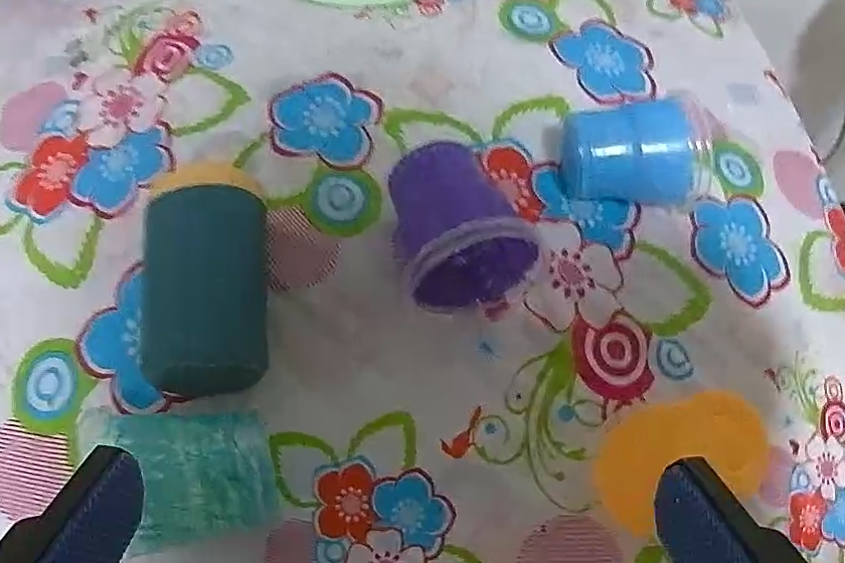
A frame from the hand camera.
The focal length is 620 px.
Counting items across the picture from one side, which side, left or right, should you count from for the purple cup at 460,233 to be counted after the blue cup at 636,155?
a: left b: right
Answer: b
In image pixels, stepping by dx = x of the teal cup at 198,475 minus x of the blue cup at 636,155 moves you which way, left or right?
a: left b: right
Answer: a
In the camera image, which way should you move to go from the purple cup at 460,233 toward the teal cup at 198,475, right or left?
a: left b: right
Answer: a
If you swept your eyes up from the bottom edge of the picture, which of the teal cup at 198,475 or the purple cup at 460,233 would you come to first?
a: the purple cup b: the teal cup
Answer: b
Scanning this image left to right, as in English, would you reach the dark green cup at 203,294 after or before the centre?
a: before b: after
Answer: a
